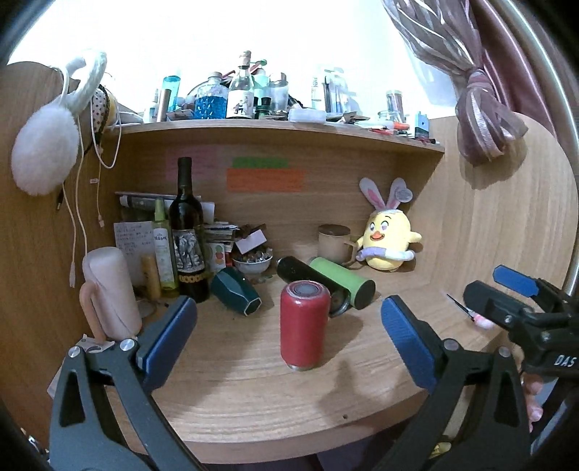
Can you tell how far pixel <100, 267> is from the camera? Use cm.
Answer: roughly 23.5cm
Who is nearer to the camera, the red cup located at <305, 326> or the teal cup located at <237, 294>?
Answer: the red cup
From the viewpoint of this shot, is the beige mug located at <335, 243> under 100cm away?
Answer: yes
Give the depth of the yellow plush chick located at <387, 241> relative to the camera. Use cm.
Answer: roughly 56.1cm
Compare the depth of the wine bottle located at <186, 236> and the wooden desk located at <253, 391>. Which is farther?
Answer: the wine bottle
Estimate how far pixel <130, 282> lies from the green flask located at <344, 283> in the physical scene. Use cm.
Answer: roughly 40.6cm
